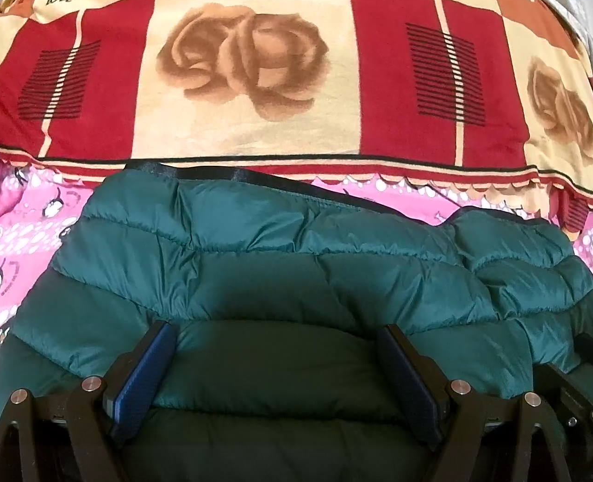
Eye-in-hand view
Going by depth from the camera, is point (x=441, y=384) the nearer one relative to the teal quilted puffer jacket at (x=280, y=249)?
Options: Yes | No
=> Yes
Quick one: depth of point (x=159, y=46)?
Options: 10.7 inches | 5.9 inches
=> 10.7 inches
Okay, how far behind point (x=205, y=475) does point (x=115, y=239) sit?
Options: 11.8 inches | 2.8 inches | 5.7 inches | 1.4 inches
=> 2.8 inches
